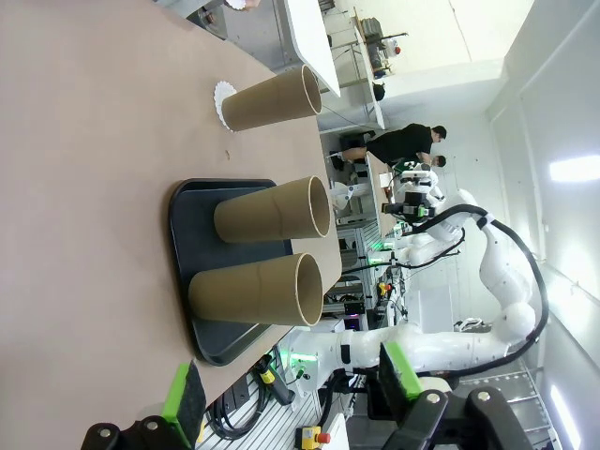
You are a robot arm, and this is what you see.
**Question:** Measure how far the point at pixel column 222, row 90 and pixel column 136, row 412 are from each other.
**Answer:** ~512mm

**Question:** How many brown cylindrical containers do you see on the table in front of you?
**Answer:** Three

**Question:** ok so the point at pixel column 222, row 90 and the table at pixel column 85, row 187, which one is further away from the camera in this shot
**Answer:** the point at pixel column 222, row 90

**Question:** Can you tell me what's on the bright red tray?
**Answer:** The tray is black, not red; it holds two brown cylinders.

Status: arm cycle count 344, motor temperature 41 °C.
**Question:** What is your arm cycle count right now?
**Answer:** 344 cycles

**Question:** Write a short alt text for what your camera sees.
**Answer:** Brown cardboard-like cups and a dark tray on a tan table in a robotics workspace, seen sideways.

